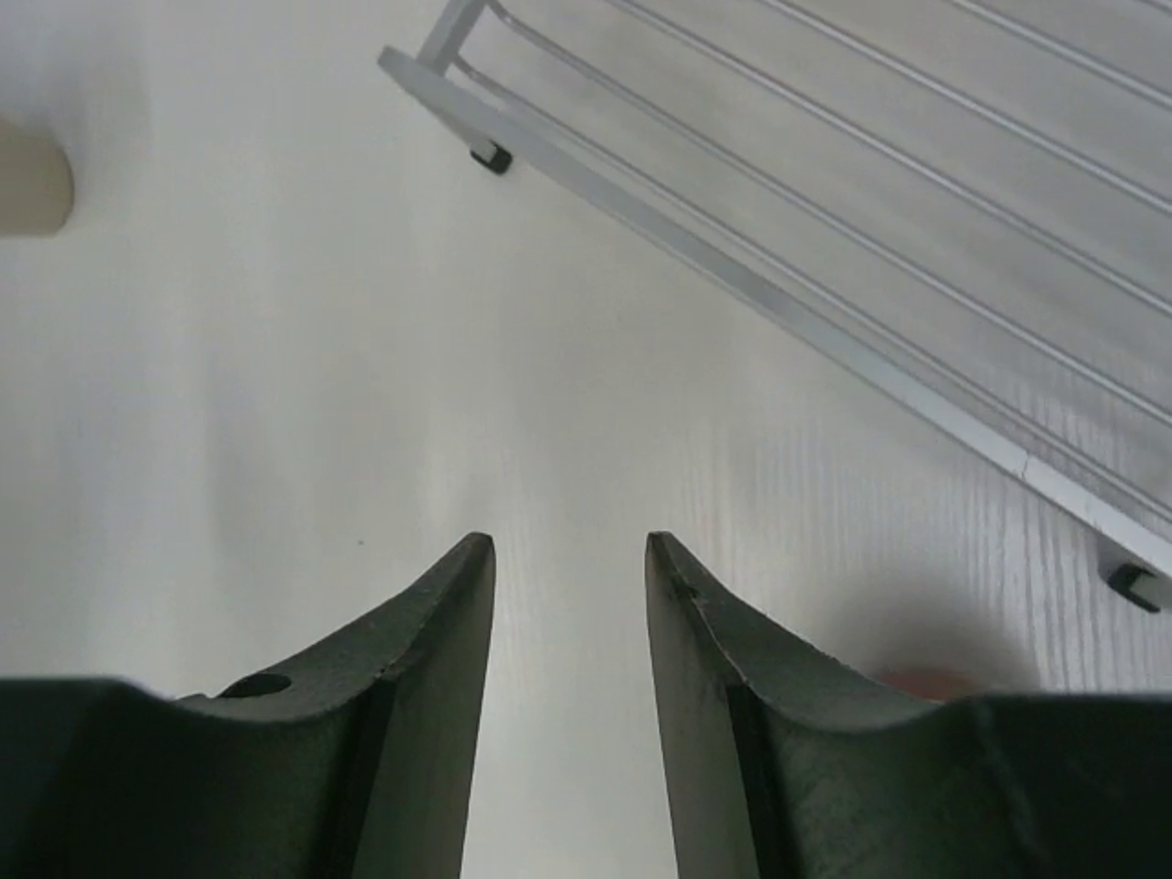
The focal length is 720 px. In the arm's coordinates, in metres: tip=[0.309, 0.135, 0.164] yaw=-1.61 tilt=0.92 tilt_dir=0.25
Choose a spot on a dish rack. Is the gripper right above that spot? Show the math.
Dish rack: pixel (808, 312)
Spot straight below the gripper: (704, 492)
Error right in the picture ≈ 0.045 m
Error up in the picture ≈ 0.055 m
Picture right, in the arm's axes = (cos(yaw), sin(yaw)) = (cos(-1.61), sin(-1.61)) = (-0.039, -0.999)
Picture up, in the arm's axes = (-sin(yaw), cos(yaw)) = (0.999, -0.039)
Move = error right * picture right + error up * picture up = 0.045 * (-0.039, -0.999) + 0.055 * (0.999, -0.039) = (0.053, -0.047) m
New position = tip + move = (0.309, 0.135) + (0.053, -0.047) = (0.362, 0.088) m
Length of the move = sqrt(0.053^2 + (-0.047)^2) = 0.071 m
Lined up (within 0.02 m)? 0.071 >= 0.02, so no
